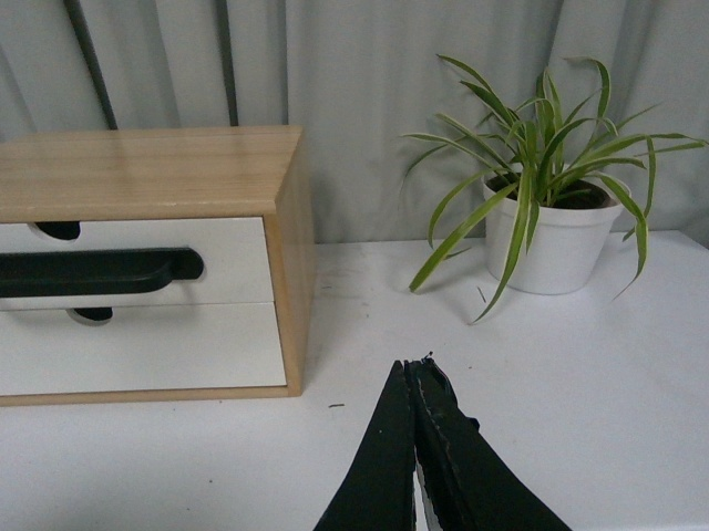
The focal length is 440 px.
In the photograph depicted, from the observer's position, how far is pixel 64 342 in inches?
15.31

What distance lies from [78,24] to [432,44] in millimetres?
446

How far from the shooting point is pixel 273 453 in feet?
1.258

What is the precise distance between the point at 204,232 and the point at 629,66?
1.888ft

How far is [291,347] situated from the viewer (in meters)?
0.402

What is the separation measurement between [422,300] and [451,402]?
49.9 cm

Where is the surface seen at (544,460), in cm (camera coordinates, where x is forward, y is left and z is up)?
(37.1, -16.1, -16.1)

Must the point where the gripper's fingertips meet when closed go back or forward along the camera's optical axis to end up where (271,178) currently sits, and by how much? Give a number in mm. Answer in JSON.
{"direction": "forward", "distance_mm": 270}

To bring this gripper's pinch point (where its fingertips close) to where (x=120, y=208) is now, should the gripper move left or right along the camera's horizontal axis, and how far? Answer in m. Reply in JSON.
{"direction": "left", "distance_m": 0.183}

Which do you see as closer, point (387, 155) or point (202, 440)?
point (202, 440)

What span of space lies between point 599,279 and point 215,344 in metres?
0.513

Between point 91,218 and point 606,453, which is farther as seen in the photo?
point 606,453

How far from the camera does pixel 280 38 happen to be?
1.763 feet

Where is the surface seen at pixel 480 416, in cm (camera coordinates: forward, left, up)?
(41.4, -11.8, -13.7)

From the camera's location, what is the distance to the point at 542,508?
2.39 inches

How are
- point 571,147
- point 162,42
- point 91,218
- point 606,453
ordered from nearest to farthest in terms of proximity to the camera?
point 91,218, point 606,453, point 162,42, point 571,147

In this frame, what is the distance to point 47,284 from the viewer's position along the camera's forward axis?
0.323 meters

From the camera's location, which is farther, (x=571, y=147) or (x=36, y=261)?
(x=571, y=147)

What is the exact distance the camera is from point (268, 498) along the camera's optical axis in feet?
1.146

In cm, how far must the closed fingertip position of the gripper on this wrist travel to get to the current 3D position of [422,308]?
47.0

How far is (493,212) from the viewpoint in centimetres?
56.0

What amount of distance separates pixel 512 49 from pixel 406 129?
167 mm

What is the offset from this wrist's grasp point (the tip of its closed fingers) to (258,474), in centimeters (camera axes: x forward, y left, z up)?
(26.7, 8.8, -14.8)

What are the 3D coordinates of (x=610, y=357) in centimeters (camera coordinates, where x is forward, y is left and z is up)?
(47.6, -27.8, -9.5)

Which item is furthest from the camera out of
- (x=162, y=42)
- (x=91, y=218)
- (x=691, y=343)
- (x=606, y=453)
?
(x=162, y=42)

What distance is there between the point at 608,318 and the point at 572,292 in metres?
0.059

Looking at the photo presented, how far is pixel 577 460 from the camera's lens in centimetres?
37.0
